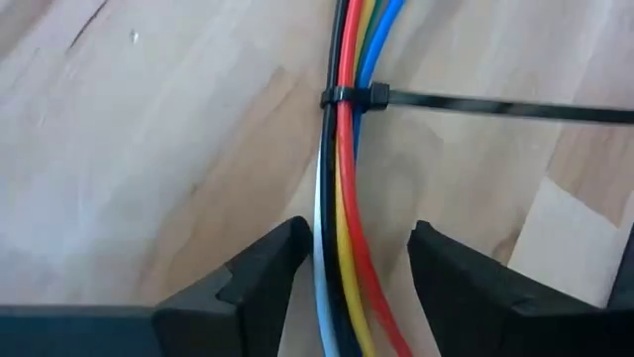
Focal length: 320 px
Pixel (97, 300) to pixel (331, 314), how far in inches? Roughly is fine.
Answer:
3
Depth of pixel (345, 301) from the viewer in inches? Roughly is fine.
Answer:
4
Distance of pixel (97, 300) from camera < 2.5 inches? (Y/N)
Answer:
N.
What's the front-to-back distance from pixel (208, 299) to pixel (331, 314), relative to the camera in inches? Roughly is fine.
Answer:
2
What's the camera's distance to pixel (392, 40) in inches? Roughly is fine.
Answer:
4
